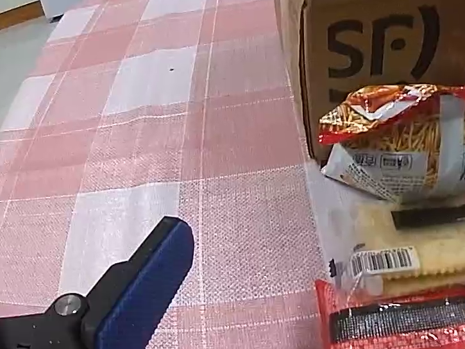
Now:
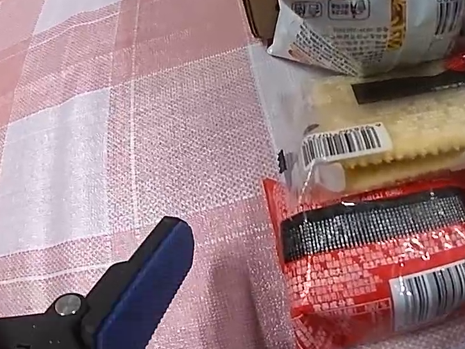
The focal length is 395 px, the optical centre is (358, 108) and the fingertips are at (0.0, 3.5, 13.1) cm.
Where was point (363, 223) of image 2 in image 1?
[393, 319]
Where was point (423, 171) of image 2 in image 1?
[442, 284]
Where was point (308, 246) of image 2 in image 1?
[351, 333]
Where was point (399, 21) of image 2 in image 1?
[433, 171]
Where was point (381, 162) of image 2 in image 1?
[410, 276]
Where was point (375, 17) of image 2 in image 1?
[415, 168]
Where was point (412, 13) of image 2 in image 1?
[443, 165]
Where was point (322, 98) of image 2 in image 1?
[367, 221]
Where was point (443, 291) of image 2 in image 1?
out of view
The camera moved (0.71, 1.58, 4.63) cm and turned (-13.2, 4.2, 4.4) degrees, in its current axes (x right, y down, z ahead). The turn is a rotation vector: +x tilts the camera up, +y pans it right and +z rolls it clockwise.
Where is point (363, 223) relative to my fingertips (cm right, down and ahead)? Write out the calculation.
Match in image 1: (393, 319)
Lens distortion: too large to triangulate
Depth by eye ≈ 12.3 cm
Right of the camera = (x − centre x) × depth / focal length = (363 − 358) × 12.3 / 395 = 0.2 cm
Down from the camera = (y − centre y) × depth / focal length = (223 − 108) × 12.3 / 395 = 3.6 cm
From the fingertips = (right, down, depth) − fingertips = (0.2, 3.6, 12.3) − (0.0, 3.5, 13.1) = (0.2, 0.1, -0.8) cm
Between the fingers? yes
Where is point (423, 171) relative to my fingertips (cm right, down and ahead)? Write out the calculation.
Match in image 1: (442, 284)
Lens distortion: too large to triangulate
Depth by eye ≈ 13.3 cm
Right of the camera = (x − centre x) × depth / focal length = (423 − 358) × 13.3 / 395 = 2.2 cm
Down from the camera = (y − centre y) × depth / focal length = (171 − 108) × 13.3 / 395 = 2.1 cm
From the fingertips = (right, down, depth) − fingertips = (2.2, 2.1, 13.3) − (0.0, 3.5, 13.1) = (2.2, -1.4, 0.2) cm
Between the fingers? maybe
